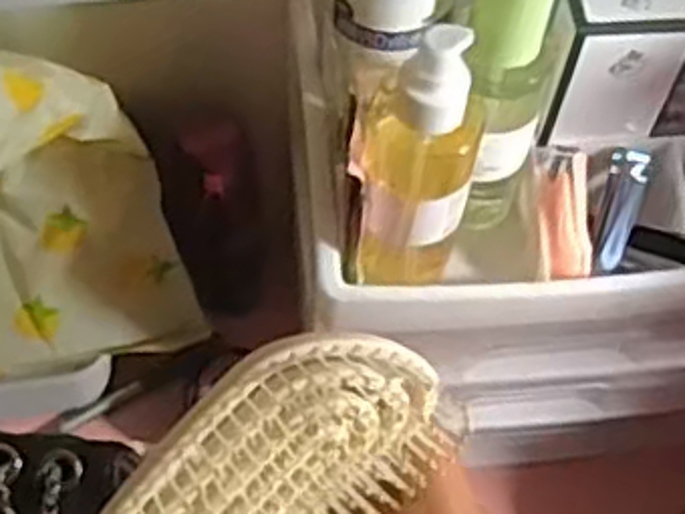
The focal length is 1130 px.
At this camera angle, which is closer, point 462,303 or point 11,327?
point 462,303

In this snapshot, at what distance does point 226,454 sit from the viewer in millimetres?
299

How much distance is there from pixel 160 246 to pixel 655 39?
28.0cm

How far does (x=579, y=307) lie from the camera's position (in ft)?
1.693

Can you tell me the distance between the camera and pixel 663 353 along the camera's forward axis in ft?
1.917

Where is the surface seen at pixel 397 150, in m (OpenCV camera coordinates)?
(0.022, -0.043, 0.467)

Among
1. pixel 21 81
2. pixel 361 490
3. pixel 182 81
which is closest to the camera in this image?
pixel 361 490

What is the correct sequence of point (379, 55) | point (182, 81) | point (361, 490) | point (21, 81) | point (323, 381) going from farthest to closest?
1. point (182, 81)
2. point (379, 55)
3. point (21, 81)
4. point (361, 490)
5. point (323, 381)

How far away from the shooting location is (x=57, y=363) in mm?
633

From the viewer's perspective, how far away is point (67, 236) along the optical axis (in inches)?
23.08

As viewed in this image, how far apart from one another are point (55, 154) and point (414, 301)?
0.193 meters

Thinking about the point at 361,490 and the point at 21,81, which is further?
the point at 21,81

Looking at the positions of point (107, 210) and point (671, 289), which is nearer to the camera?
point (671, 289)

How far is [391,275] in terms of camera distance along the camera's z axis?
1.740 ft

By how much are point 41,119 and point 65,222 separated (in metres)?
0.163

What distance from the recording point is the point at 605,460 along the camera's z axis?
0.690 m

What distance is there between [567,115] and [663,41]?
5.0 cm

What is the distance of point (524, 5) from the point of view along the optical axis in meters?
0.438

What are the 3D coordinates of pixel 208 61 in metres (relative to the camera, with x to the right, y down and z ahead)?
(-0.068, -0.100, 0.577)

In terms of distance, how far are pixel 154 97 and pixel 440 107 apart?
20.8 centimetres

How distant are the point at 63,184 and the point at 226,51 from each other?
10.7 centimetres

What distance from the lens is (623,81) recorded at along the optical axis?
1.579 feet

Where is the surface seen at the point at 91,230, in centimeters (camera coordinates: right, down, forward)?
(-13.2, -1.4, 58.8)
